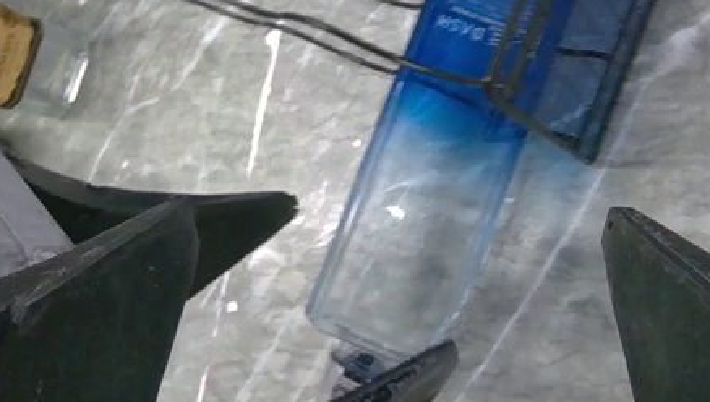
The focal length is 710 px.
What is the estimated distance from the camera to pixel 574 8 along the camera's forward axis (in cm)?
30.5

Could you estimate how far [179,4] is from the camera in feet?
1.54

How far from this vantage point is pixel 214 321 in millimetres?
432

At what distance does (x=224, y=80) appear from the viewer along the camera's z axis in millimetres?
444

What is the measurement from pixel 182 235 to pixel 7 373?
2.28 inches

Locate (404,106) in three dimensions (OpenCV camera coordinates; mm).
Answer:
(21, -40, 290)

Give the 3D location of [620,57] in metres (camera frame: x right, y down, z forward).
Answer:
(0.127, -0.068, 0.322)

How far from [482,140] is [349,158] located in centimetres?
12.8

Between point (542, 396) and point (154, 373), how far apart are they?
243 mm

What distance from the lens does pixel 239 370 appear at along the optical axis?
420mm

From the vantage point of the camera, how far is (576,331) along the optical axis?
12.96 inches

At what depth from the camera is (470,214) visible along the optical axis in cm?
28.2

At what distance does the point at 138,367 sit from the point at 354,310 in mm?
170

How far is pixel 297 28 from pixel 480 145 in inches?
7.21

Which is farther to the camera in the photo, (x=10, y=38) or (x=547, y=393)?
(x=10, y=38)

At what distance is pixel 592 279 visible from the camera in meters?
0.33

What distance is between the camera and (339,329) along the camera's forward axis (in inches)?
11.59

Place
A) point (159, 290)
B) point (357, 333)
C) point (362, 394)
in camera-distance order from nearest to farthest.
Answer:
point (159, 290) → point (362, 394) → point (357, 333)

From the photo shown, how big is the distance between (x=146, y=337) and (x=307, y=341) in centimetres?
27.4

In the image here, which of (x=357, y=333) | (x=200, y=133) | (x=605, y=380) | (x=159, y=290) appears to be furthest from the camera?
(x=200, y=133)

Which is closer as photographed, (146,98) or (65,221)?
(65,221)

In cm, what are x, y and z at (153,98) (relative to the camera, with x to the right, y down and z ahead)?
(-13.2, -6.9, 47.3)

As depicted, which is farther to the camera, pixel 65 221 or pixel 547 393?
pixel 547 393
